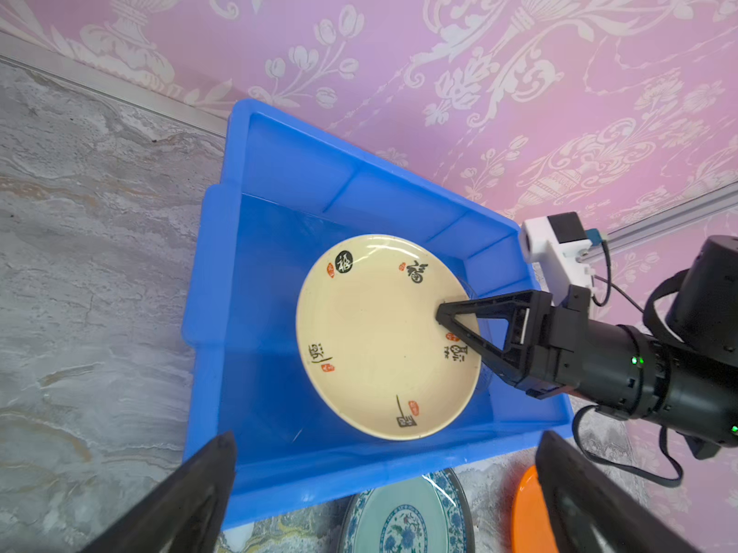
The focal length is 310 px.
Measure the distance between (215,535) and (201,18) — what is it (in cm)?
33.1

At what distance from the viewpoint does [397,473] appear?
0.633 ft

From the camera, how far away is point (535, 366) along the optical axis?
0.200 metres

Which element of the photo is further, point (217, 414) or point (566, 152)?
point (566, 152)

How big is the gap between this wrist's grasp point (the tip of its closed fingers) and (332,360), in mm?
122

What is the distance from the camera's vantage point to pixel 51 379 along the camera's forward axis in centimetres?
19.8

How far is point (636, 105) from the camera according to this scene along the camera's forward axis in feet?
1.195

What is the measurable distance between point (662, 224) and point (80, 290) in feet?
3.001

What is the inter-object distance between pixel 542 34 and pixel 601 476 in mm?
354

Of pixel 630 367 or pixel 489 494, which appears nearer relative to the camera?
pixel 630 367

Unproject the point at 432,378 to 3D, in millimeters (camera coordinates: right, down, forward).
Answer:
(51, 75, 244)

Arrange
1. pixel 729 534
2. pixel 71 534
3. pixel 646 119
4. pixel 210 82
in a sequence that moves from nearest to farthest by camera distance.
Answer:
1. pixel 71 534
2. pixel 210 82
3. pixel 646 119
4. pixel 729 534

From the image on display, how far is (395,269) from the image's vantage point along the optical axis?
0.266m

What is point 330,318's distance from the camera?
228 mm

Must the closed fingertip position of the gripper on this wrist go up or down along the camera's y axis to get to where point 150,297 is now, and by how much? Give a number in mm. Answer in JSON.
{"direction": "up", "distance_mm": 34}

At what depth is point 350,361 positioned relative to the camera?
223 millimetres

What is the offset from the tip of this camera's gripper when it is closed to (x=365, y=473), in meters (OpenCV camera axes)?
(-0.007, 0.058, 0.086)

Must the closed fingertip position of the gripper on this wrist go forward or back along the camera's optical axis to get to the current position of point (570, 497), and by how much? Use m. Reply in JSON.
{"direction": "back", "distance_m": 0.020}

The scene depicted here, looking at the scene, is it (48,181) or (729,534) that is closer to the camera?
(48,181)

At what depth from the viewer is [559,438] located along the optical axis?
83 mm

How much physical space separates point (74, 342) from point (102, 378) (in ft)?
0.090

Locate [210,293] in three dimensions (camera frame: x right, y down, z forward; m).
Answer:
(-0.083, 0.008, 0.170)

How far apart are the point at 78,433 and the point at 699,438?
1.280ft

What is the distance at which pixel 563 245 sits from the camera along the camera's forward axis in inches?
9.98

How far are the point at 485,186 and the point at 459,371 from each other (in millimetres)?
339

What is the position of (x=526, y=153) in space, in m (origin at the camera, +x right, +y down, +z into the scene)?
(0.224, -0.164, 0.426)

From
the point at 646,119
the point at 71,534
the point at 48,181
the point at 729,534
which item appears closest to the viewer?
the point at 71,534
